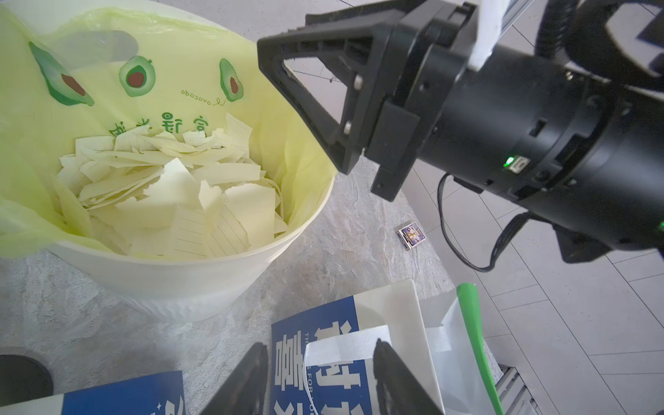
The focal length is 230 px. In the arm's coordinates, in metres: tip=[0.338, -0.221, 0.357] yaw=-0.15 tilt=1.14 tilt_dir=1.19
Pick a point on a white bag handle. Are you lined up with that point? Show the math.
White bag handle: at (345, 347)
Going straight down, the gripper lands at: (221, 380)
Gap right in the image ≈ 0.109 m
Gap up in the image ≈ 0.027 m
Image right, in the arm's axes = (cos(yaw), sin(yaw)) = (cos(-0.15), sin(-0.15)) = (0.989, -0.149)
Image up, in the arm's axes = (-sin(yaw), cos(yaw)) = (0.149, 0.989)
Move = gap right * image right + gap up * image up = 0.109 * (0.989, -0.149) + 0.027 * (0.149, 0.989) = (0.112, 0.010) m
Target = tip + move = (0.338, -0.221) + (0.112, 0.010) = (0.450, -0.211) m
Length of the move = sqrt(0.112^2 + 0.010^2) = 0.112 m
Lined up (within 0.02 m)? 0.112 >= 0.02, so no
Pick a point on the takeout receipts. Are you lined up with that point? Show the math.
Takeout receipts: at (172, 194)
Going straight down, the gripper lands at: (221, 380)
Gap right in the image ≈ -0.103 m
Gap up in the image ≈ 0.134 m
Image right, in the arm's axes = (cos(yaw), sin(yaw)) = (cos(-0.15), sin(-0.15)) = (0.989, -0.149)
Image up, in the arm's axes = (-sin(yaw), cos(yaw)) = (0.149, 0.989)
Move = gap right * image right + gap up * image up = -0.103 * (0.989, -0.149) + 0.134 * (0.149, 0.989) = (-0.082, 0.148) m
Target = tip + move = (0.338, -0.221) + (-0.082, 0.148) = (0.256, -0.073) m
Length of the move = sqrt((-0.082)^2 + 0.148^2) = 0.169 m
Lined up (within 0.02 m)? 0.169 >= 0.02, so no
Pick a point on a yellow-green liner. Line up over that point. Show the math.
Yellow-green liner: at (180, 72)
Going straight down, the gripper lands at: (221, 380)
Gap right in the image ≈ -0.139 m
Gap up in the image ≈ 0.272 m
Image right, in the arm's axes = (cos(yaw), sin(yaw)) = (cos(-0.15), sin(-0.15)) = (0.989, -0.149)
Image up, in the arm's axes = (-sin(yaw), cos(yaw)) = (0.149, 0.989)
Move = gap right * image right + gap up * image up = -0.139 * (0.989, -0.149) + 0.272 * (0.149, 0.989) = (-0.097, 0.290) m
Target = tip + move = (0.338, -0.221) + (-0.097, 0.290) = (0.241, 0.069) m
Length of the move = sqrt((-0.097)^2 + 0.290^2) = 0.306 m
Lined up to begin with (within 0.02 m)? 0.306 >= 0.02, so no
